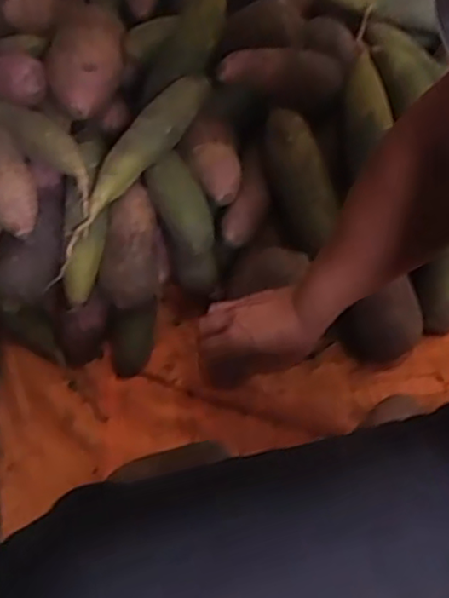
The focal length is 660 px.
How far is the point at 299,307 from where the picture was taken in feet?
1.798

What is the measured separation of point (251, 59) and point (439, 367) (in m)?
0.415

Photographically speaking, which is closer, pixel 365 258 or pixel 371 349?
pixel 365 258

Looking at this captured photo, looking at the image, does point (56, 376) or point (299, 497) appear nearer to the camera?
point (299, 497)

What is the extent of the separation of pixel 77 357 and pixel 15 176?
0.774 ft

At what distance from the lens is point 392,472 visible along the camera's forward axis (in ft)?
1.035

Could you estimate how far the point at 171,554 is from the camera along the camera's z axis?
0.244 meters

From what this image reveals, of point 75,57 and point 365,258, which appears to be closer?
point 365,258

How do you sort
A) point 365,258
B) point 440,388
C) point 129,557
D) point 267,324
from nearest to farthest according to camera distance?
point 129,557 → point 365,258 → point 267,324 → point 440,388

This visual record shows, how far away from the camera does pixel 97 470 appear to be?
28.26 inches

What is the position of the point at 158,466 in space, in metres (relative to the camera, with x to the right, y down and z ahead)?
(-0.069, 0.173, 0.677)

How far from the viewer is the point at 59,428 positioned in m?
0.753

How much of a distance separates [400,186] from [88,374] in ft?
1.573

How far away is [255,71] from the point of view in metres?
0.741

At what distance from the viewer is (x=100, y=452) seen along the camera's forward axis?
2.392 feet

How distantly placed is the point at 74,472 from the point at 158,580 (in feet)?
1.679

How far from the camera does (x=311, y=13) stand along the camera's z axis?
110.2 centimetres

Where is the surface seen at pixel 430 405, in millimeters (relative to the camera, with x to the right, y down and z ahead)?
(228, 119, 729)

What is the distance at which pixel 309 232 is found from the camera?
2.620ft

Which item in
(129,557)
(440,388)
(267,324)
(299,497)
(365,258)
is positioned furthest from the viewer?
(440,388)

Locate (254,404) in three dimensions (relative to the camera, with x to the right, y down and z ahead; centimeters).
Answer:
(3.4, 12.0, 75.1)

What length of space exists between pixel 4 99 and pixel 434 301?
1.899ft

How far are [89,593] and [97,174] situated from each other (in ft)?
1.885
